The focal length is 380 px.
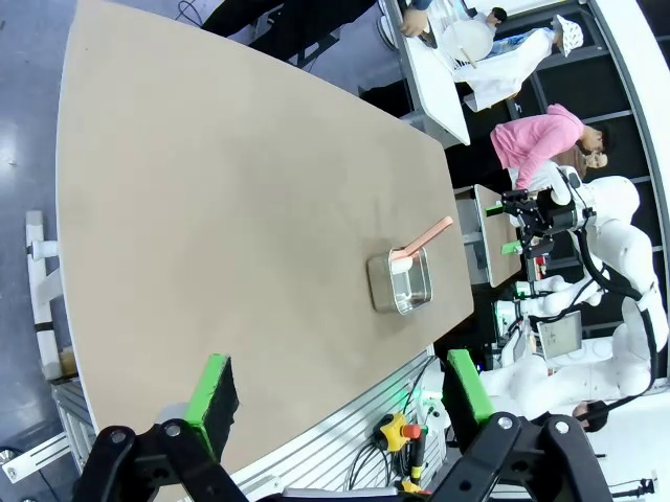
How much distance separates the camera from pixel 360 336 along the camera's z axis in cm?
66.0

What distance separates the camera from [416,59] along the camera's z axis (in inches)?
53.42

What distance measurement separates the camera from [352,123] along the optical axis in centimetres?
76.1

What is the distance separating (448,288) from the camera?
1.05m

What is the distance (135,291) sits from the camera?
13.79 inches

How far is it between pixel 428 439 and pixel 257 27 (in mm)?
2089

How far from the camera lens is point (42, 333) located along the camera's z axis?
85.6cm

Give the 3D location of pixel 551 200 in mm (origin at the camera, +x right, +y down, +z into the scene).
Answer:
(410, -107, 635)

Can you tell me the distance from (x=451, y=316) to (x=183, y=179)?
0.85 meters

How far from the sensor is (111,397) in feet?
1.00

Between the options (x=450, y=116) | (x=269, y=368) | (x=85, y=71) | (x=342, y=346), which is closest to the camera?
(x=85, y=71)

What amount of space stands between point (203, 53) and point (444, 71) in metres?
1.56

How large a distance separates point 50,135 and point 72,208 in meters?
1.00

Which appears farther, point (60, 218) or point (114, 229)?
point (114, 229)

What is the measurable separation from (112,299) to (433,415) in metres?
1.04

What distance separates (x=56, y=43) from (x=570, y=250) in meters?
5.38

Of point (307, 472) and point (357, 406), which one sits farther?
point (357, 406)

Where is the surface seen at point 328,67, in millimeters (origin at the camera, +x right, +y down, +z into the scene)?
(-45, -1332, 2447)

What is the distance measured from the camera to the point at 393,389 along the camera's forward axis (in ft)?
3.29

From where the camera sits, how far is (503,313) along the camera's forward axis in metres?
2.09

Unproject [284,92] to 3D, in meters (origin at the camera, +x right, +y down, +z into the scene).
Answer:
(-0.085, -0.276, 0.595)

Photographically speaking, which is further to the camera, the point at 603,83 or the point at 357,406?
the point at 603,83

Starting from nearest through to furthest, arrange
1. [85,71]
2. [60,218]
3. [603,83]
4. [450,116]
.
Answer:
[60,218]
[85,71]
[450,116]
[603,83]
